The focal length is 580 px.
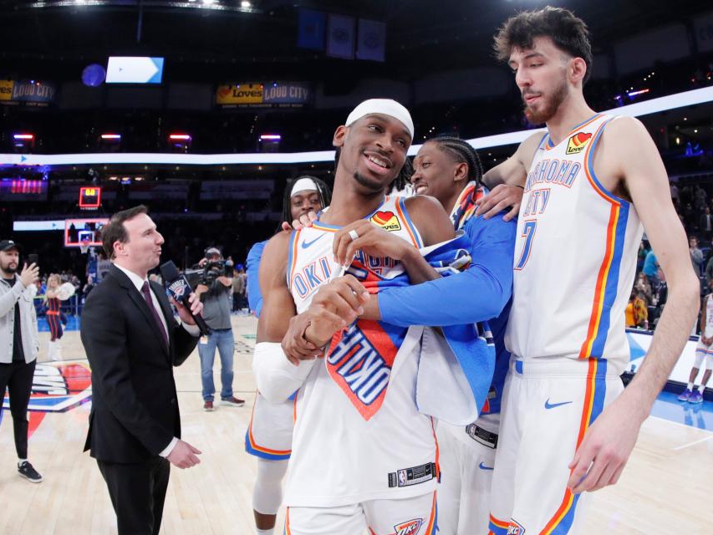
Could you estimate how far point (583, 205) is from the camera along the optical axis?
61.3 inches

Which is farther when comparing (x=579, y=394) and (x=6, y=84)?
(x=6, y=84)

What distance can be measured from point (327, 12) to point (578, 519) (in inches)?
786

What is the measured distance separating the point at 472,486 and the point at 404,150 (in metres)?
1.12

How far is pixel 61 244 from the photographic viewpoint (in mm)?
27423

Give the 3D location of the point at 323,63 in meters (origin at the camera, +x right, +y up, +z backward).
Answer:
(-1.44, 9.05, -25.57)

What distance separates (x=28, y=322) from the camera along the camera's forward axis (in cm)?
478

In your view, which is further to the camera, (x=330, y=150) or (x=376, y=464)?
(x=330, y=150)

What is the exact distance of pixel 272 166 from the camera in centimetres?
2893

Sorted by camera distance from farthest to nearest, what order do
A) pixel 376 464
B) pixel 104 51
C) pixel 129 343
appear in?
1. pixel 104 51
2. pixel 129 343
3. pixel 376 464

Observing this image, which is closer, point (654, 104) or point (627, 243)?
point (627, 243)

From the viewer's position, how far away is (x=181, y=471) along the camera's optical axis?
15.8ft

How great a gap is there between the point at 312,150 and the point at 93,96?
34.9ft

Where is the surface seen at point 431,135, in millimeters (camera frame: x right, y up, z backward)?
(3297, 5758, -25103)

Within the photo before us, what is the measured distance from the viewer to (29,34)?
2365 centimetres

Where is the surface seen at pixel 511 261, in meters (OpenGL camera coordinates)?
(0.43, 0.02, -1.57)

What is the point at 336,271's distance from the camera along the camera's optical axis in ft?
4.99

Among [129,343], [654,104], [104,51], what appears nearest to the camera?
[129,343]

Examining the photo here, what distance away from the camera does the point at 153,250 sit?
304cm

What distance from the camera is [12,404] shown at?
463 centimetres

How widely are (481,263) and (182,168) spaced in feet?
96.6

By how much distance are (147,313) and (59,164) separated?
25.4 meters

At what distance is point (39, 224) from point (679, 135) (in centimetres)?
2544
